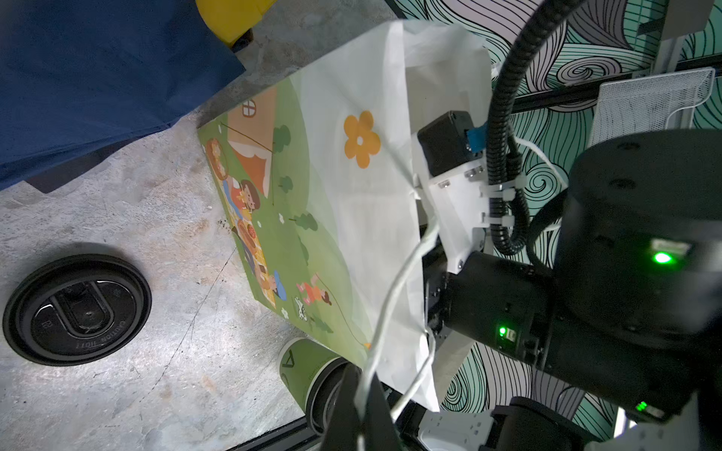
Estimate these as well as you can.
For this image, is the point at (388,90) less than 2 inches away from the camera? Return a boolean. False
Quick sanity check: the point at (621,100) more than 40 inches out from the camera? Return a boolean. False
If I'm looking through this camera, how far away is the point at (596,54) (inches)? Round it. 22
